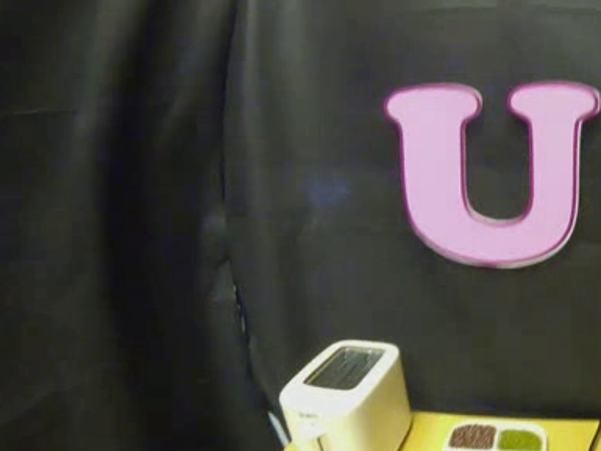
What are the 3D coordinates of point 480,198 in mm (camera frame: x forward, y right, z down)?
(646, 243, -42)

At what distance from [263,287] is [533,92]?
1.852 feet

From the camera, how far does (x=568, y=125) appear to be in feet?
1.839

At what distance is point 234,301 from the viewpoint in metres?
0.920

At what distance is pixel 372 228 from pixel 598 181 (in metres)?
0.337

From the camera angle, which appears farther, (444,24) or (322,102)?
(322,102)

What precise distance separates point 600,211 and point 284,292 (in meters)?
0.530

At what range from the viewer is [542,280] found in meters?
0.619

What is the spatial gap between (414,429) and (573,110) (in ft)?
1.959

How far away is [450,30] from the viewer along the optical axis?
24.83 inches

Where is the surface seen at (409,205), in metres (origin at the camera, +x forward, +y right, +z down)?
(0.703, 0.156, -0.032)

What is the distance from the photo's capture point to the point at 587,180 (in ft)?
1.842

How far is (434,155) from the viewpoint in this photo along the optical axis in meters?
0.669

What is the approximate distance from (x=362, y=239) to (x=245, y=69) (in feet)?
1.267

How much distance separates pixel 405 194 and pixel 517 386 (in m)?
0.374

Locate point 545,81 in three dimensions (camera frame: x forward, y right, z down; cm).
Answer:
(57.0, 29.9, -22.1)

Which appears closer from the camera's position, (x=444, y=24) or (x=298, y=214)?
(x=444, y=24)

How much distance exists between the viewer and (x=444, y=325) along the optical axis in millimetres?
713

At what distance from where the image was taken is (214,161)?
2.876 ft

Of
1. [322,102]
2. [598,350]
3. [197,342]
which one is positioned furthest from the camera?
[197,342]

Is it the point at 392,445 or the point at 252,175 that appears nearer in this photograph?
the point at 392,445

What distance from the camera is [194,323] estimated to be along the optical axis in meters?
0.878

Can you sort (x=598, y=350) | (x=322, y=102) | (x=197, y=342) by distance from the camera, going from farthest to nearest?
(x=197, y=342), (x=322, y=102), (x=598, y=350)
